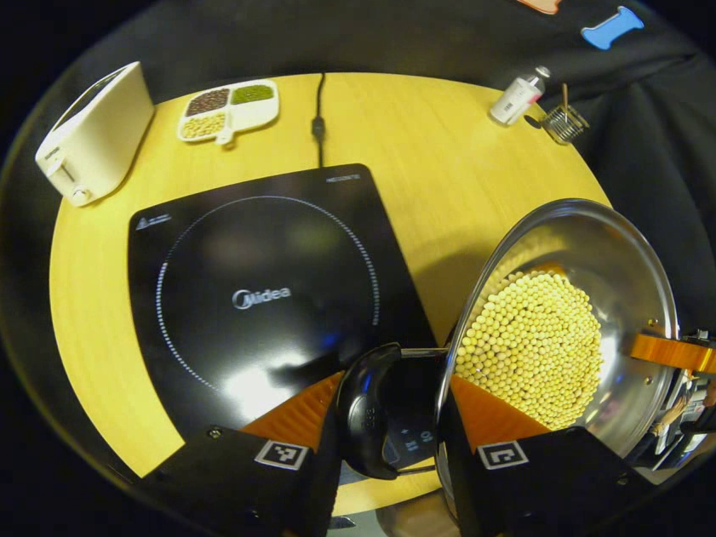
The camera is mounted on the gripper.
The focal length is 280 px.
Query: How far back from the lens is the spot at pixel [336, 219]?
Result: ~25.3 cm.
Query: How far back from the lens is the spot at pixel [221, 101]?
Result: ~31.6 cm.
Query: How far back from the lens is the spot at pixel [196, 218]?
Result: ~22.6 cm.
Query: How far back from the lens is the spot at pixel [624, 206]?
Result: ~65.8 cm.
Query: How far back from the lens is the spot at pixel [281, 157]?
Result: ~31.7 cm.
Query: How far back from the lens is the spot at pixel [239, 385]?
Result: ~19.1 cm.
Query: Estimate the distance that separates the spot at pixel [196, 218] and the spot at pixel [239, 385].
Result: ~17.5 cm.
